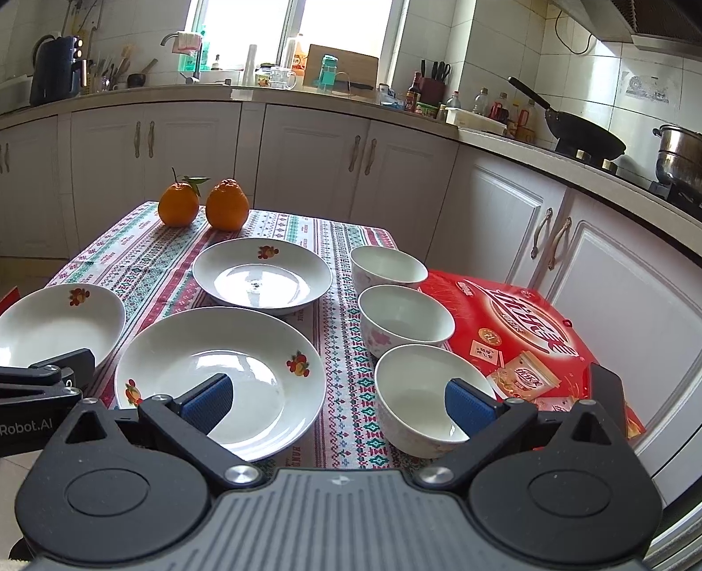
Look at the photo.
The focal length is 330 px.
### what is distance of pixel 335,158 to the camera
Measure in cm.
117.7 cm

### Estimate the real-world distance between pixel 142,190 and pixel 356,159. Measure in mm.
852 mm

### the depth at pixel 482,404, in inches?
3.9 in

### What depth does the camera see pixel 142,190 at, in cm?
108.3 cm

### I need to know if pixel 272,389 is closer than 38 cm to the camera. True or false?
True

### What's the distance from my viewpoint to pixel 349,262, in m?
0.559 m

